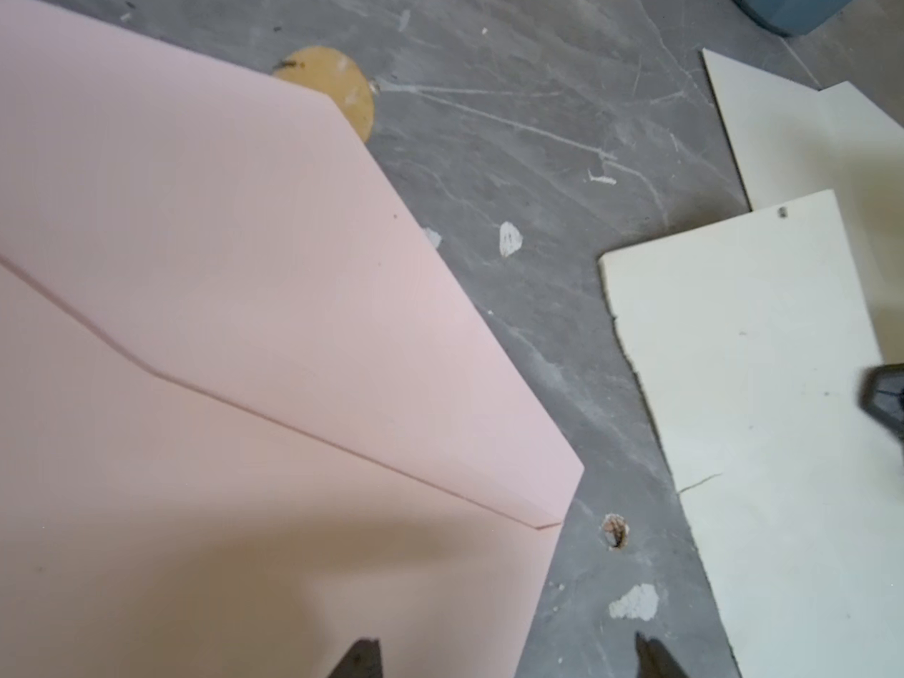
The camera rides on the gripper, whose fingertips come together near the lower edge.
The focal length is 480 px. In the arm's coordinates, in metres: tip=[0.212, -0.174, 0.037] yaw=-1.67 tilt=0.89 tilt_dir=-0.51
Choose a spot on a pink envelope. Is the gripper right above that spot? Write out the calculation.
Pink envelope: pixel (189, 445)
Where the gripper would land: (446, 644)
Offset right in the image ≈ -0.063 m
Offset up in the image ≈ 0.042 m
Image right, in the arm's axes = (cos(yaw), sin(yaw)) = (cos(-1.67), sin(-1.67)) = (-0.099, -0.995)
Image up, in the arm's axes = (-sin(yaw), cos(yaw)) = (0.995, -0.099)
Move = offset right · image right + offset up · image up = -0.063 · (-0.099, -0.995) + 0.042 · (0.995, -0.099) = (0.048, 0.059) m
New position = tip + move = (0.212, -0.174) + (0.048, 0.059) = (0.260, -0.115) m
Distance to move = √(0.048² + 0.059²) = 0.076 m
Lined up (within 0.02 m)? 0.076 ≥ 0.02, so no
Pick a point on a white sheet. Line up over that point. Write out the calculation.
White sheet: pixel (737, 299)
Where the gripper would land: (446, 644)
Offset right in the image ≈ 0.107 m
Offset up in the image ≈ 0.108 m
Image right, in the arm's axes = (cos(yaw), sin(yaw)) = (cos(-1.67), sin(-1.67)) = (-0.099, -0.995)
Image up, in the arm's axes = (-sin(yaw), cos(yaw)) = (0.995, -0.099)
Move = offset right · image right + offset up · image up = 0.107 · (-0.099, -0.995) + 0.108 · (0.995, -0.099) = (0.097, -0.117) m
New position = tip + move = (0.212, -0.174) + (0.097, -0.117) = (0.309, -0.291) m
Distance to move = √(0.097² + (-0.117)²) = 0.152 m
Lined up before the move (within 0.02 m)? 0.152 ≥ 0.02, so no
